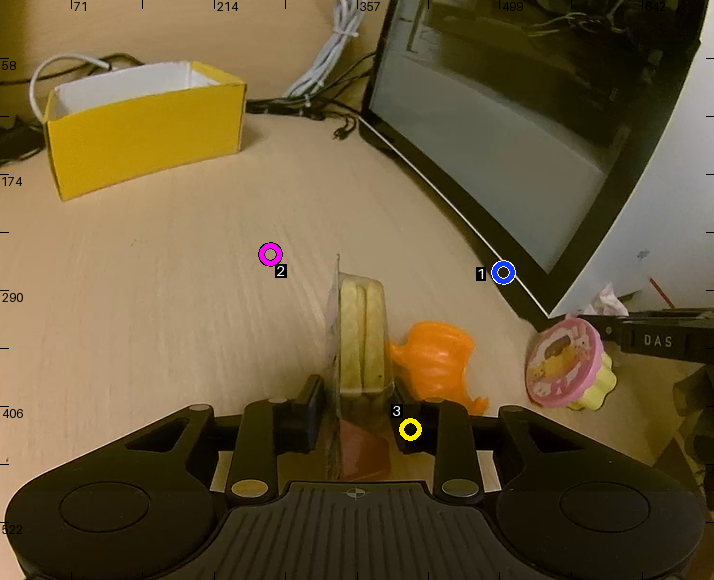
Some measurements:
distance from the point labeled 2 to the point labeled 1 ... 173 mm
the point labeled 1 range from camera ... 263 mm
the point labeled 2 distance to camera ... 232 mm
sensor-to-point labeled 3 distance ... 97 mm
